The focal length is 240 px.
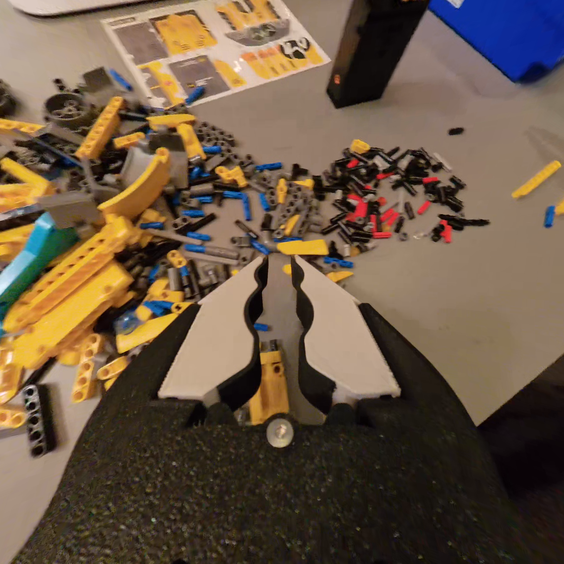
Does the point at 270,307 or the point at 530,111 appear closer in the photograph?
the point at 270,307

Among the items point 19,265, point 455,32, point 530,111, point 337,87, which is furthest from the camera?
point 455,32

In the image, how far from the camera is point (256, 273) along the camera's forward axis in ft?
0.38

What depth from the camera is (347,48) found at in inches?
7.89

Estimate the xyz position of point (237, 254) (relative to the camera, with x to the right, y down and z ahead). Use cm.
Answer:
(-3.4, -2.1, 17.8)

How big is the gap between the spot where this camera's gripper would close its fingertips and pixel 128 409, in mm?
111

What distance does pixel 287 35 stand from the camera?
0.26m

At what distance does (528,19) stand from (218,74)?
0.33 metres

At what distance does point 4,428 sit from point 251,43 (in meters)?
0.38

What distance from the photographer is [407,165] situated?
221 millimetres

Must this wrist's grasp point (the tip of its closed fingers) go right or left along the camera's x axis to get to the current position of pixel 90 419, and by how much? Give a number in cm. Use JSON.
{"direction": "left", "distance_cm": 4.7}

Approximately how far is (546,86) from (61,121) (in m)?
0.52

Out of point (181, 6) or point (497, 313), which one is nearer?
point (497, 313)

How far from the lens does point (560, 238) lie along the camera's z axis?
23.0cm

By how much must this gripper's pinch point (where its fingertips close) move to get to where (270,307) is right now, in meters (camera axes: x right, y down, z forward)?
(-0.009, 0.033, 0.025)

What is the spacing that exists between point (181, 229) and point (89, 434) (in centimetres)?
14.8

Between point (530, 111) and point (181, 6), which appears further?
point (530, 111)

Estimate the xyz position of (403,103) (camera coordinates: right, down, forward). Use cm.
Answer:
(13.1, -19.2, 25.5)

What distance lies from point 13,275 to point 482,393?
12.69 inches

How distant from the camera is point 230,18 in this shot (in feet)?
0.84

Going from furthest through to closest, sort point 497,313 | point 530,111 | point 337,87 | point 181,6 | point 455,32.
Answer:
point 455,32
point 530,111
point 181,6
point 337,87
point 497,313

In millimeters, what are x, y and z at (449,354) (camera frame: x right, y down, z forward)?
(130, 56, 184)

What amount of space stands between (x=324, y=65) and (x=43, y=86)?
0.865 ft

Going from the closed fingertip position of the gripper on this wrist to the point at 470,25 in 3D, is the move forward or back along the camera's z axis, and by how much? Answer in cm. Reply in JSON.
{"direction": "forward", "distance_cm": 13.4}

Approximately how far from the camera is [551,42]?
0.25 m

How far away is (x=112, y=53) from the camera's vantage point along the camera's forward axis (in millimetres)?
223

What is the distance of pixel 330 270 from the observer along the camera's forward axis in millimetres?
184
